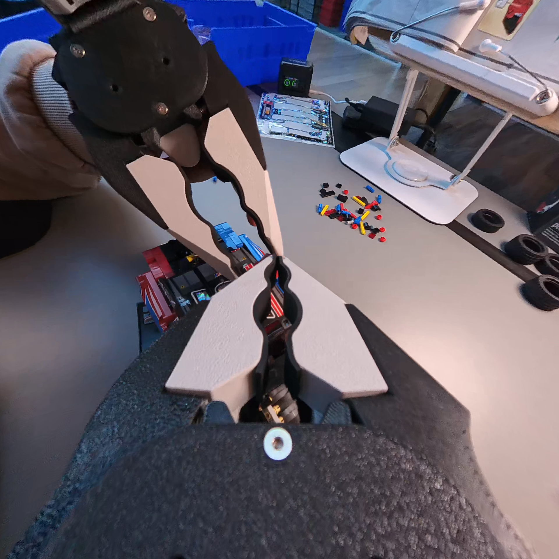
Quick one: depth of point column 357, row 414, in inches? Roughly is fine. Point column 357, row 414 sits about 2 inches away.
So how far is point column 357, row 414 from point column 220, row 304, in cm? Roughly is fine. About 6 centimetres, straight-line.
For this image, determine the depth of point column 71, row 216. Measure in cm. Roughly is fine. The depth is 29 centimetres.
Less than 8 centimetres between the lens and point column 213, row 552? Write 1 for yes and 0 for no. 1
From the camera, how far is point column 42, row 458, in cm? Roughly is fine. The camera is 17 centimetres from point column 42, row 458.
